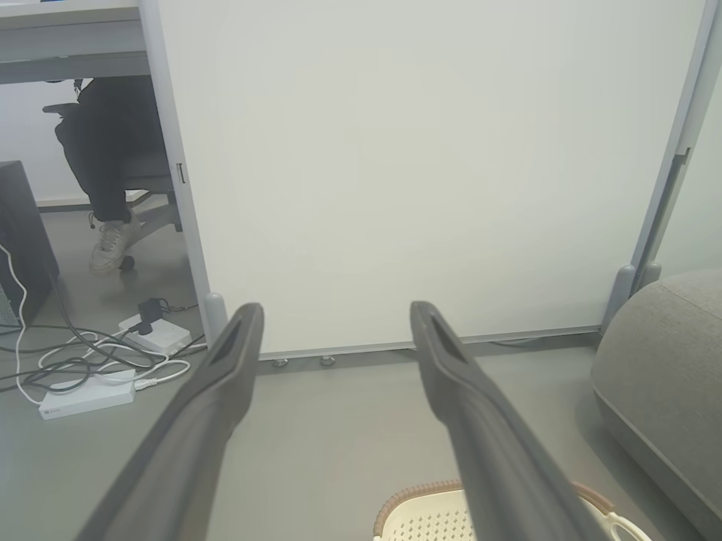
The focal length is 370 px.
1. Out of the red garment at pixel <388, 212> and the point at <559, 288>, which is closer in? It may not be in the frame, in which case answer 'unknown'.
unknown
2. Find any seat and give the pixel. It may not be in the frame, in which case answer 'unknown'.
<711, 361>
